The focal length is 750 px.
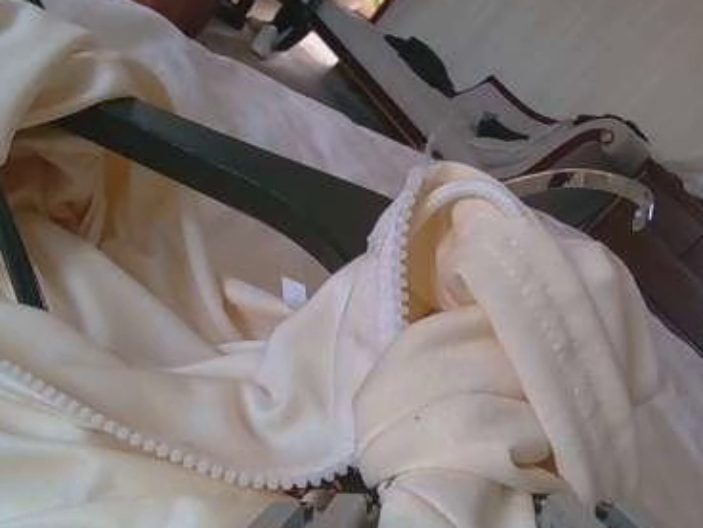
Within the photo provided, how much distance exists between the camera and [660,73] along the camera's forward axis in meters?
3.664

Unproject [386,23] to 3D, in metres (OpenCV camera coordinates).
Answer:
(0.227, -1.487, 4.755)

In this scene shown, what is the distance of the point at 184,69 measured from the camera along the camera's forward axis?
2.348 feet

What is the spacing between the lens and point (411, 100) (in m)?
3.600

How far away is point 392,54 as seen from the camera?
3.998 metres

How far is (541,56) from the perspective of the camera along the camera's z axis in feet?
13.368

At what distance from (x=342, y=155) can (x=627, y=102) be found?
3288mm

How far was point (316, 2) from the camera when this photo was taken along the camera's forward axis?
13.210 ft

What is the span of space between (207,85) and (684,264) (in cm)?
270.3

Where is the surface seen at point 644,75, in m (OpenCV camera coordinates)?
(1.467, -0.941, 3.705)

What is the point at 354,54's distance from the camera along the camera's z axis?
12.677 feet

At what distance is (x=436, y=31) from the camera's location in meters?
4.519

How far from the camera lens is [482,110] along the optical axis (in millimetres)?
4013

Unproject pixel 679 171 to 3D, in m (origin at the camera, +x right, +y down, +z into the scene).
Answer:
(1.400, -0.397, 3.131)

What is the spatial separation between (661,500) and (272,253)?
0.449m
